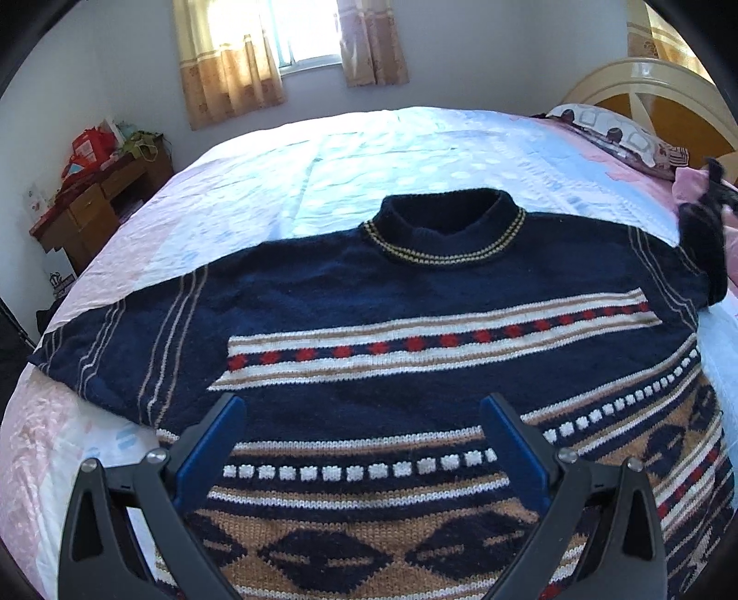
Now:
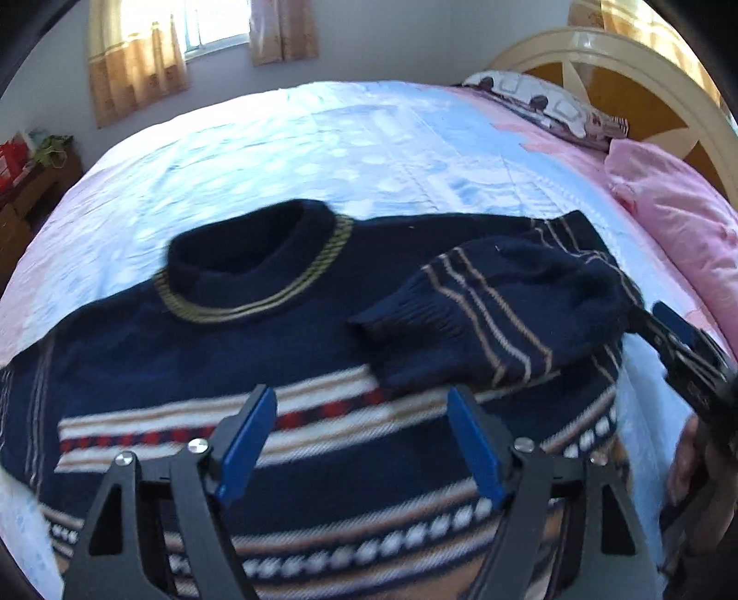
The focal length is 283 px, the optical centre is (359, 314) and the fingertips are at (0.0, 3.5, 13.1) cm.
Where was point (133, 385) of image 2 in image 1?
[340, 308]
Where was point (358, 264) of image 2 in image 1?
[535, 239]
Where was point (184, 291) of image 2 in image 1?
[399, 239]
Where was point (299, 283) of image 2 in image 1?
[496, 246]
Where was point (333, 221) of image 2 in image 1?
[515, 208]
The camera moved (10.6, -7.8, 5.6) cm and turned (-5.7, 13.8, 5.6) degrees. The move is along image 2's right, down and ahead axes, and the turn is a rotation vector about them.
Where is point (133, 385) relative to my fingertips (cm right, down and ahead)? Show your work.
In image 1: (340, 308)
Lens distortion: too large to triangulate
Depth: about 15.9 cm
Right of the camera: about -17.2 cm
Down from the camera: about 5.4 cm
From the fingertips = (right, down, depth) - fingertips = (-17.2, 5.4, 15.9) - (0.0, 3.5, 13.1) = (-17.2, 1.9, 2.8) cm
Between the fingers? no
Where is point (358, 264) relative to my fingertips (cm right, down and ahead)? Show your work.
In image 1: (535, 239)
Lens distortion: too large to triangulate
Depth: about 20.7 cm
Right of the camera = (x - centre x) * depth / focal length = (358 - 359) * 20.7 / 283 = -0.1 cm
Down from the camera = (y - centre y) * depth / focal length = (264 - 314) * 20.7 / 283 = -3.7 cm
From the fingertips = (right, down, depth) - fingertips = (-0.1, -3.7, 20.7) - (0.0, 3.5, 13.1) = (-0.1, -7.2, 7.6) cm
Between the fingers? no
